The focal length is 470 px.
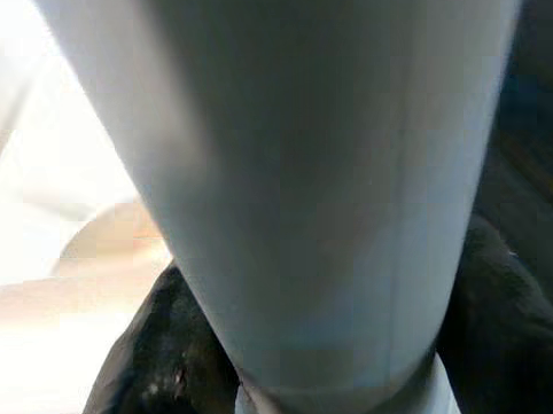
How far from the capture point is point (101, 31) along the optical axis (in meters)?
0.04

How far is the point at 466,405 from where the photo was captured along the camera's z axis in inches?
2.61

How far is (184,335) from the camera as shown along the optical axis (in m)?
0.06

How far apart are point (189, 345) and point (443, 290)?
34mm

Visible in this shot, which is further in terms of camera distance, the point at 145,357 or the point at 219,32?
the point at 145,357

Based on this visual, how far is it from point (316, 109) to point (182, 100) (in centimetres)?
1.3

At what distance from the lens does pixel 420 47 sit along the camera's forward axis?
4.3cm

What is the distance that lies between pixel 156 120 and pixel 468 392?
0.06 metres

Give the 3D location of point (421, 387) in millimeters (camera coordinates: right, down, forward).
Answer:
(22, 27, 70)

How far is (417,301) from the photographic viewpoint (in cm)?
5.7

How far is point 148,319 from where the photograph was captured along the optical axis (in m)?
0.07

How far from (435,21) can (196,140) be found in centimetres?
2.6

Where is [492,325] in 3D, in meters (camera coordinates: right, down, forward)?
(0.028, 0.015, 0.061)

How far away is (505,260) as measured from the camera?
68 mm

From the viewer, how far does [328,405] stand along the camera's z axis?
6.6cm

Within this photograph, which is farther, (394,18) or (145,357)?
(145,357)

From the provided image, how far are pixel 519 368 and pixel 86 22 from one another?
0.208 feet

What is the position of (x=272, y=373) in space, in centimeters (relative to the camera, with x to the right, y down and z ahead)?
(-0.1, 2.2, 6.3)

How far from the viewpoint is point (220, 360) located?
0.07m
